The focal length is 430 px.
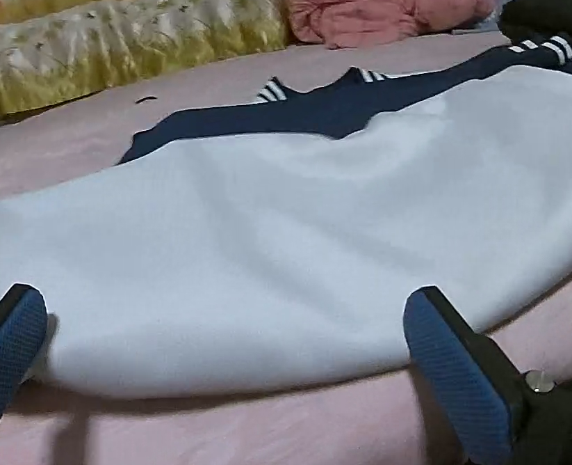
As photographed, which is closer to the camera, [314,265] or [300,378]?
[300,378]

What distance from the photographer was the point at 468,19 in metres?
0.977

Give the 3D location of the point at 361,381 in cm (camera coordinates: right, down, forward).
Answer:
(2.3, 4.3, 11.7)

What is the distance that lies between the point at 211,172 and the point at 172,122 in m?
0.247

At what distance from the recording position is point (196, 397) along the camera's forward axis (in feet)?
0.391

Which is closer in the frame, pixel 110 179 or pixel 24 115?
pixel 110 179

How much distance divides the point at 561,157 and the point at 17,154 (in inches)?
28.35

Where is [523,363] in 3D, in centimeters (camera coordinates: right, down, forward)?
(7.0, 4.0, 10.8)

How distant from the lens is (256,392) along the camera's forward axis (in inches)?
4.68

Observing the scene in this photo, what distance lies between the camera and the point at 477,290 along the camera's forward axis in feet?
0.399

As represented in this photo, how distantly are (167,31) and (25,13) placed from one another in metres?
0.509

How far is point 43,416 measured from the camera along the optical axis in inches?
4.49

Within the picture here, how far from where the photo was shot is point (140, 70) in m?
1.331

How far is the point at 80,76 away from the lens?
1.248 m

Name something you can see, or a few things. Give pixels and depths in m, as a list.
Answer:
- large white garment [294, 230]: 0.148 m
- crumpled pink cloth [398, 0]: 1.101 m

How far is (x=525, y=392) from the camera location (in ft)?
0.224

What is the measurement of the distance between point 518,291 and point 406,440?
56mm

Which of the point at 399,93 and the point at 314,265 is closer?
the point at 314,265
